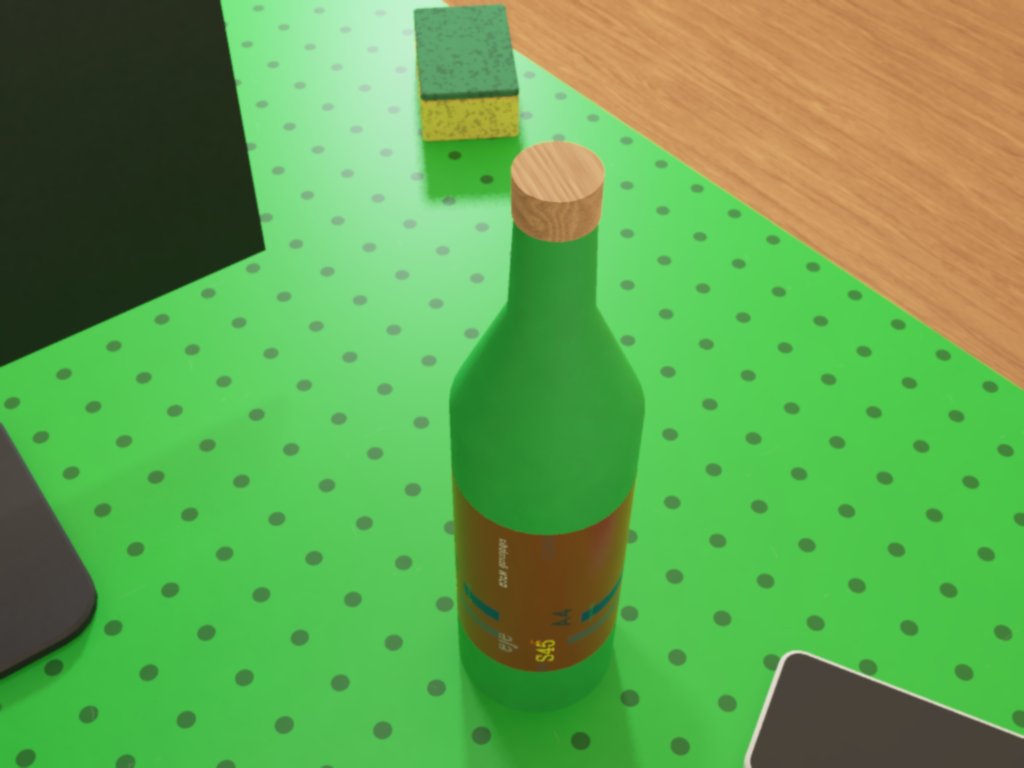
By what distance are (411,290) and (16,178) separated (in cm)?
29.5

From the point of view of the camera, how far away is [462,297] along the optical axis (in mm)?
805

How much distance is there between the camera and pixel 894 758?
23.78 inches

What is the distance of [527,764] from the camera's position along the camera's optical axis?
609 millimetres

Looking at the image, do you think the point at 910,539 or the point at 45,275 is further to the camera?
the point at 910,539

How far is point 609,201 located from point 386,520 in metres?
0.285

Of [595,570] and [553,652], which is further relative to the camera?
[553,652]

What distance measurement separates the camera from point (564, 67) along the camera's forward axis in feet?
6.754

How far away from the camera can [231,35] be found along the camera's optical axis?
97.9cm

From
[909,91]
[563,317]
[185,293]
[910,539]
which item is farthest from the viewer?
[909,91]

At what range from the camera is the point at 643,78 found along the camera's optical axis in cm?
204.2

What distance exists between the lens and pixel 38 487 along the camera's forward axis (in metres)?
0.698

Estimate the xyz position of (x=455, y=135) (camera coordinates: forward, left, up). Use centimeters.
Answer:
(89.7, 3.8, 16.9)

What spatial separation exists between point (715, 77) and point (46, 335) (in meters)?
1.590

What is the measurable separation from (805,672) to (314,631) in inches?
9.46

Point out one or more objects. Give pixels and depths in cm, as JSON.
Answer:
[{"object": "sponge", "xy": [466, 72], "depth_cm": 88.5}]

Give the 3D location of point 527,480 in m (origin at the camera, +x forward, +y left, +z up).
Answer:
(0.486, -0.006, -0.036)

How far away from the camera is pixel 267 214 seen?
0.851 metres
